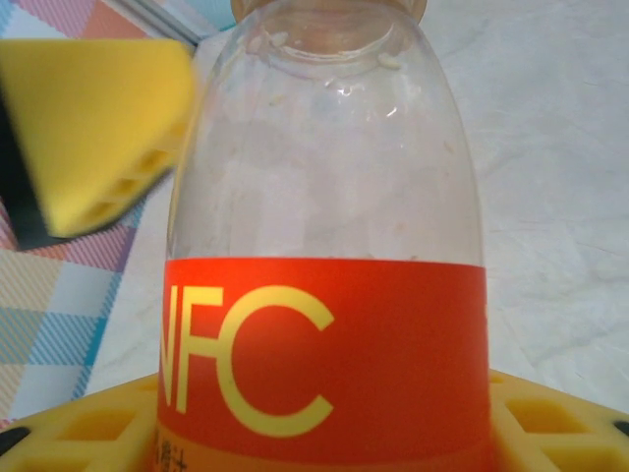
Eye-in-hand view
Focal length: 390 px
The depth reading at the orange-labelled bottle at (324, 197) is 61 millimeters.
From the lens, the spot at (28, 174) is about 108 millimeters away.
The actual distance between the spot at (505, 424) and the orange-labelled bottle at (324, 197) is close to 47 millimeters.
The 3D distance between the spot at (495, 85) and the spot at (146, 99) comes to 323 millimeters.
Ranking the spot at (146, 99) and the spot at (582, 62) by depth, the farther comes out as the spot at (582, 62).
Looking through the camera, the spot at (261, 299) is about 50 millimeters away.
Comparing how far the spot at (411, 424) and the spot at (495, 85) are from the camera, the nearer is the spot at (411, 424).
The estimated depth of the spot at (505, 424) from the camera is 62 millimeters.
